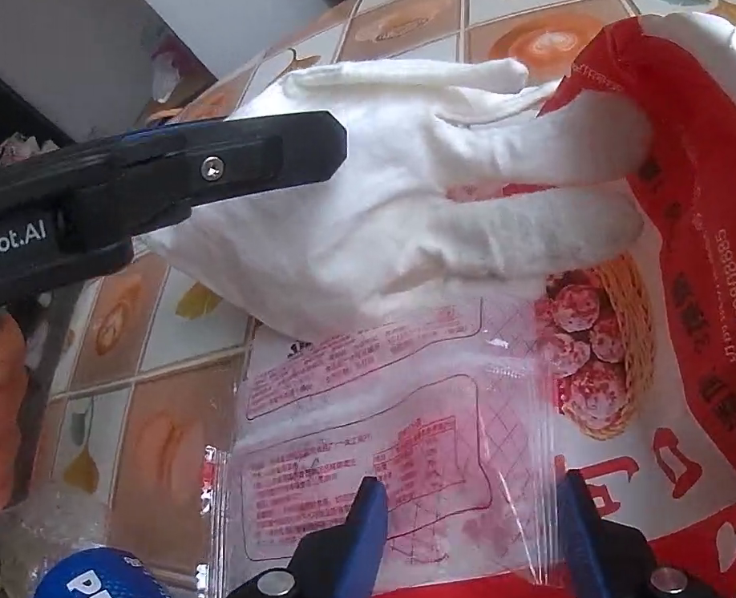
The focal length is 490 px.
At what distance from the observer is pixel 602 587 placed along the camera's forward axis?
0.066 m

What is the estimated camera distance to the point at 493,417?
0.425 feet

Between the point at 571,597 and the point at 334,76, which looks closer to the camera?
the point at 571,597

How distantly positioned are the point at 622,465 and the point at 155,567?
196mm

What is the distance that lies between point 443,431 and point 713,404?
0.075m

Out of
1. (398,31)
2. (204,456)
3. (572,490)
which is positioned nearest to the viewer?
(572,490)

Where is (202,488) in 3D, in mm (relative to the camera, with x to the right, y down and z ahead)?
(-72, 75, 188)

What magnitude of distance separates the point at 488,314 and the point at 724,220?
2.94 inches

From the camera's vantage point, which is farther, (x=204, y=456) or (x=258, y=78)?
(x=258, y=78)

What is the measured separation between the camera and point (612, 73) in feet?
0.329

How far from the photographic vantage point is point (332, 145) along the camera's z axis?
0.398 ft

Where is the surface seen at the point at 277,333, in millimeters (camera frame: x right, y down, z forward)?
(-38, 14, 203)

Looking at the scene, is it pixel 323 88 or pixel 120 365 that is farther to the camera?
pixel 120 365

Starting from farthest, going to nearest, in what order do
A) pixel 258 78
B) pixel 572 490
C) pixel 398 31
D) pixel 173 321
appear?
pixel 258 78 > pixel 398 31 > pixel 173 321 > pixel 572 490

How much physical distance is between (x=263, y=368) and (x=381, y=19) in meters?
0.284

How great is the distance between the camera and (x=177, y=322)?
25.8cm

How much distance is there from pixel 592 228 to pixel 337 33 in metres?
0.325

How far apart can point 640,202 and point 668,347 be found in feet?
0.127

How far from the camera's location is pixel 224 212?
5.81 inches

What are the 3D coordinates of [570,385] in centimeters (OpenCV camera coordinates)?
(5.5, 2.3, 12.4)

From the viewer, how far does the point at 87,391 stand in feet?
0.943

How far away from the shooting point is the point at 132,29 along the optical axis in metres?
1.424

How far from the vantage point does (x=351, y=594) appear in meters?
0.081
